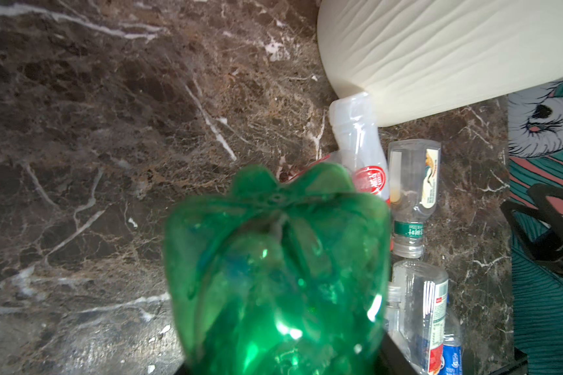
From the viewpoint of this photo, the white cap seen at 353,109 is 252 millimeters away.
